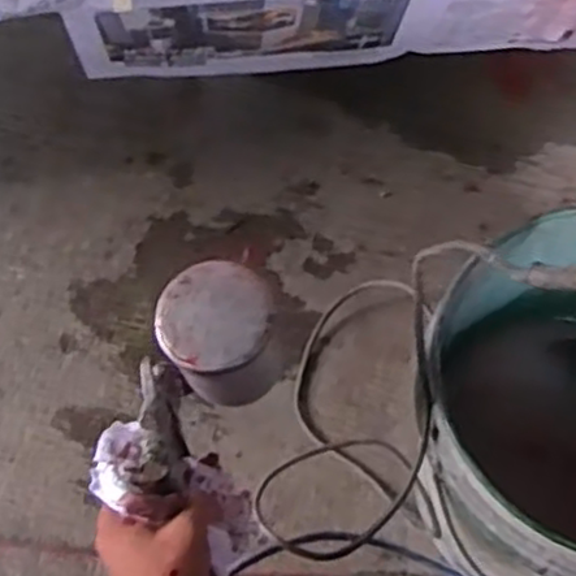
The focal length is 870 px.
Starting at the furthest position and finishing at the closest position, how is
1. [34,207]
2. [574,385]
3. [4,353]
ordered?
[34,207] > [4,353] > [574,385]

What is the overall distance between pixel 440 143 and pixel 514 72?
0.460ft

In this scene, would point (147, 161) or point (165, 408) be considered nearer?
point (165, 408)

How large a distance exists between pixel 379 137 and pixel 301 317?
0.293 meters

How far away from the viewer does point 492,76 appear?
1200mm

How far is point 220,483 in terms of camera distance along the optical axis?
0.700m

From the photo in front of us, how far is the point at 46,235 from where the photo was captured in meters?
1.130

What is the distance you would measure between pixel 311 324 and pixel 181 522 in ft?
1.538

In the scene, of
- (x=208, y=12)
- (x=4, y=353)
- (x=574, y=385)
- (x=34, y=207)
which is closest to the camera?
(x=574, y=385)

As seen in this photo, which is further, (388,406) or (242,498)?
(388,406)

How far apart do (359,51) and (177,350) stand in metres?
0.603

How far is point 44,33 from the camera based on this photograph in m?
1.303

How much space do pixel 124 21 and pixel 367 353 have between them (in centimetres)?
46.1

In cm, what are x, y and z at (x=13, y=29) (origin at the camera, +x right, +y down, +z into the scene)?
(-42.0, -39.5, 132.7)

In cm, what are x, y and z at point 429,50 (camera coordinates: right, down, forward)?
(17.8, -29.8, 109.6)

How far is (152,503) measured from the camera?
61.3 cm

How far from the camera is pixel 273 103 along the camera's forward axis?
45.63 inches

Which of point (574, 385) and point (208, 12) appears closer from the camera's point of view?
point (574, 385)

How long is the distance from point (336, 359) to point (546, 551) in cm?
43.5

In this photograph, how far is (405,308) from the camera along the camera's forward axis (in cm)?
103.8

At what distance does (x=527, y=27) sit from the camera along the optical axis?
1.053 meters

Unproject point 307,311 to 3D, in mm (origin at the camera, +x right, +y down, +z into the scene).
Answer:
(24, 29, 1057)

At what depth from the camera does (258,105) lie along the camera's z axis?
45.60 inches
